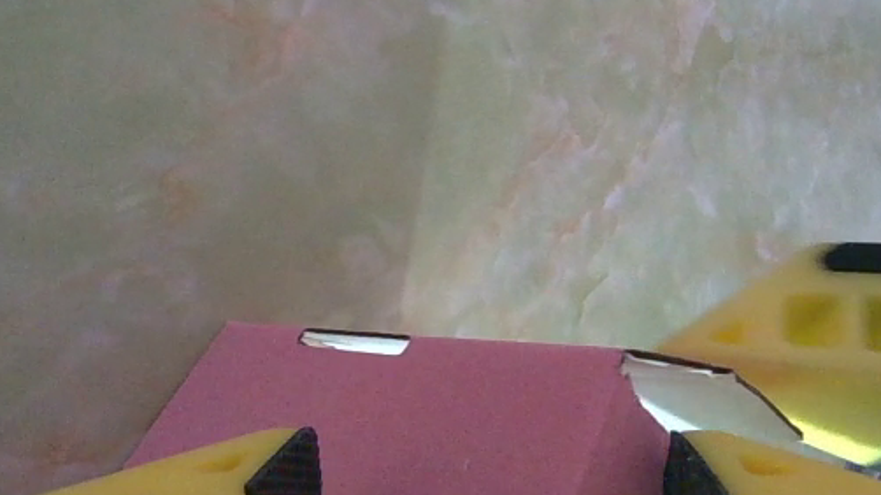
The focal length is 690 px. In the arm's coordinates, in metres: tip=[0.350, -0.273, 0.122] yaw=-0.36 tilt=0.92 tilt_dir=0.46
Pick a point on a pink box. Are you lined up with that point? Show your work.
Pink box: pixel (494, 469)
Going straight down, the gripper lands at: (302, 376)
Gap right in the picture ≈ 0.005 m
Gap up in the picture ≈ -0.009 m
Picture right, in the arm's axes = (cos(yaw), sin(yaw)) = (cos(-0.36), sin(-0.36)) = (0.936, -0.352)
Picture up, in the arm's axes = (-sin(yaw), cos(yaw)) = (0.352, 0.936)
Move = gap right × picture right + gap up × picture up = 0.005 × (0.936, -0.352) + (-0.009) × (0.352, 0.936) = (0.002, -0.010) m
Goal = tip + move = (0.350, -0.273) + (0.002, -0.010) = (0.352, -0.283) m
Distance to move = √(0.002² + (-0.010)²) = 0.010 m
Lined up (within 0.02 m)? 0.010 < 0.02, so yes
